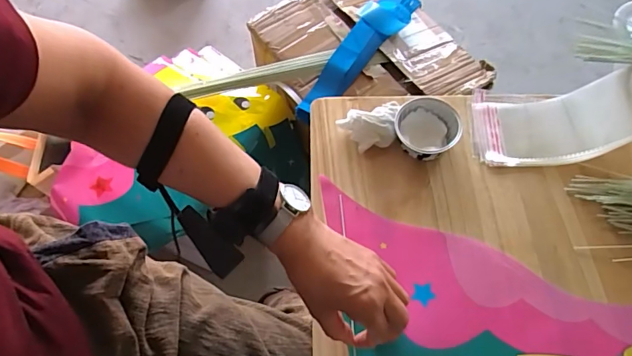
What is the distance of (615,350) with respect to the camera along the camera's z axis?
48.6cm

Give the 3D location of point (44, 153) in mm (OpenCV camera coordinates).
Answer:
(-560, -51, 952)

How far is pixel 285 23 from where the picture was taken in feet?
3.175

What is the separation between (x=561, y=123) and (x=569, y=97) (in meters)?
0.036

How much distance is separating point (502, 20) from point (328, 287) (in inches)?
56.33

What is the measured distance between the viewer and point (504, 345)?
49.0 centimetres

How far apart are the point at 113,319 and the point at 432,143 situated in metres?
0.416

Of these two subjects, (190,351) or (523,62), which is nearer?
(190,351)

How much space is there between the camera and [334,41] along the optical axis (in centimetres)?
93.4

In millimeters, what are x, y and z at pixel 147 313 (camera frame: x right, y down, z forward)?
(-166, 133, 455)

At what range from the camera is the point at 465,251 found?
1.752 ft

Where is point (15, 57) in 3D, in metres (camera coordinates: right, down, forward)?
(-0.178, -0.071, 0.273)

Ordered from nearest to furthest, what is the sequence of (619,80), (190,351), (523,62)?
(190,351)
(619,80)
(523,62)

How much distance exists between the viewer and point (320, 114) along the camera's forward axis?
0.626 m

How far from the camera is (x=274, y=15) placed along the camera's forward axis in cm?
98.5

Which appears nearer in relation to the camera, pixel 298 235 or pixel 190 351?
pixel 298 235

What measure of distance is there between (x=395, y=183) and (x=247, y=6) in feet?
3.794

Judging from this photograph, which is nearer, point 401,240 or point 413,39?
point 401,240

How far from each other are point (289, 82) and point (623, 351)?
668 millimetres

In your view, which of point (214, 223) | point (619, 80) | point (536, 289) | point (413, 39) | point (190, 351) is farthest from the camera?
point (413, 39)

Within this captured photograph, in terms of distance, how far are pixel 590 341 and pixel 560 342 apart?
32 mm

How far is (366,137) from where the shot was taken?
0.589 m

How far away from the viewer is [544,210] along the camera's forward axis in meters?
0.558
